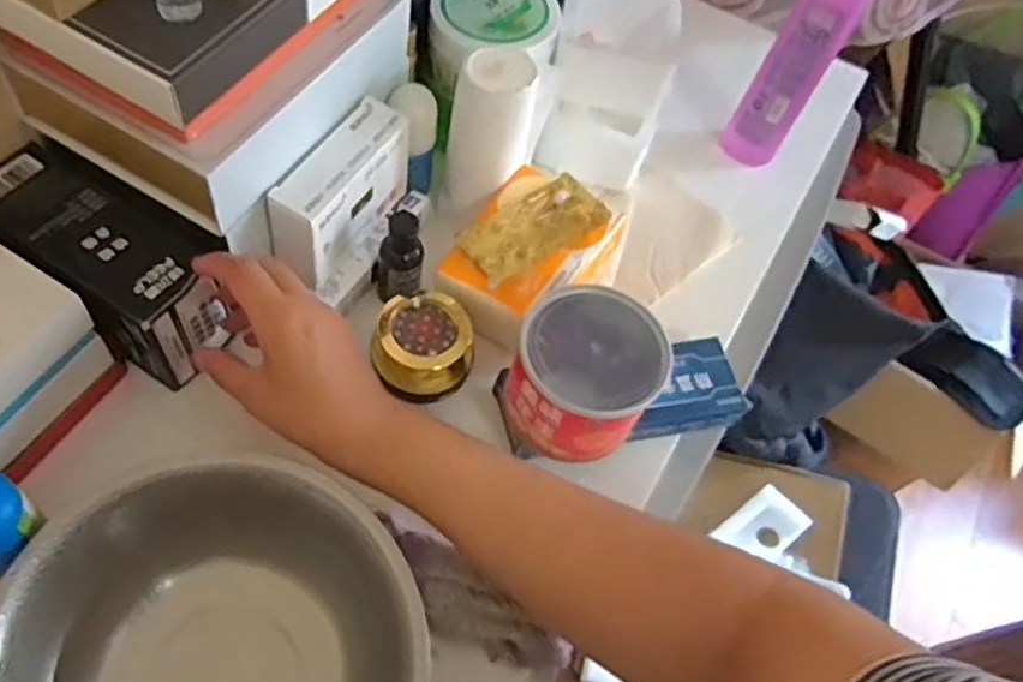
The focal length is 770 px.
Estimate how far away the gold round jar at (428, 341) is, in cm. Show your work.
Edges: (422, 291), (422, 404)
Actual size ≈ 7.3 cm
Apparent size = 404 - 291 = 113 px
Distance from the camera = focal length · actual size / apparent size = 770 · 7.3 / 113 = 49.7 cm
